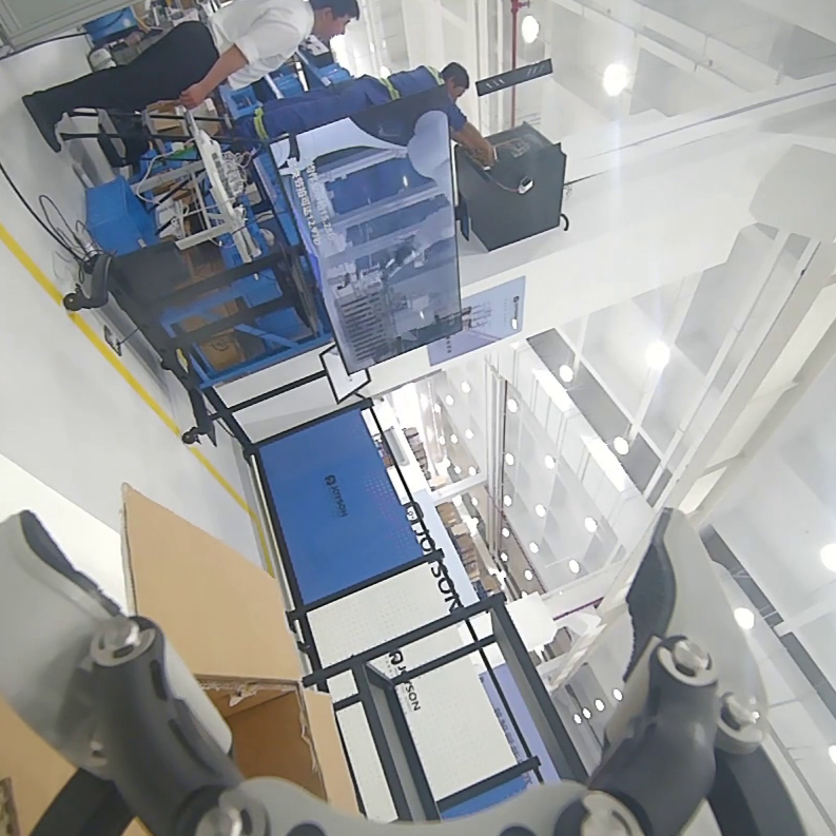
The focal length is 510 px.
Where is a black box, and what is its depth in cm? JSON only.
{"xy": [503, 216], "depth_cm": 360.2}
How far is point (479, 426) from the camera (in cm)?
699.0
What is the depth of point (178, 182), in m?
3.17
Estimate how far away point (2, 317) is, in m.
1.62
